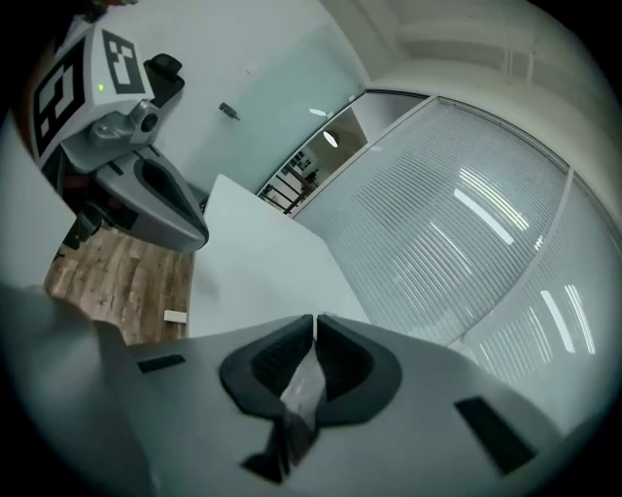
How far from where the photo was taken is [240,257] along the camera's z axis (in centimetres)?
27.6

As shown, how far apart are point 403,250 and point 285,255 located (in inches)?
20.19

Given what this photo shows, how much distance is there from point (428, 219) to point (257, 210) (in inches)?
28.15

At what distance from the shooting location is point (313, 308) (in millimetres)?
344

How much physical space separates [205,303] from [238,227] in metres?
0.21

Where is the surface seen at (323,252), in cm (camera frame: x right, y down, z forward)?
(4.4, 3.9, 69.8)

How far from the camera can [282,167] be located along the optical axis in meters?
1.65

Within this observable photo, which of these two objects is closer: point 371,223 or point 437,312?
point 437,312

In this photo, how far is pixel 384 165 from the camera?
31.10 inches

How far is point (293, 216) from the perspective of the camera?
3.559 feet

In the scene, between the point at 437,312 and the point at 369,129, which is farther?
the point at 369,129

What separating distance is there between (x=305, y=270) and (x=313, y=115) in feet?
5.92

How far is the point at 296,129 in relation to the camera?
55.54 inches

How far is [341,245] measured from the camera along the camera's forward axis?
30.88 inches

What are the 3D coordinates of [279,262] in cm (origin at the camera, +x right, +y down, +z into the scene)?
(-8.8, 4.5, 36.6)

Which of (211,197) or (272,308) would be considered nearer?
(272,308)

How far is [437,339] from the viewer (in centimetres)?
39.4

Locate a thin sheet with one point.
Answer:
[302, 387]
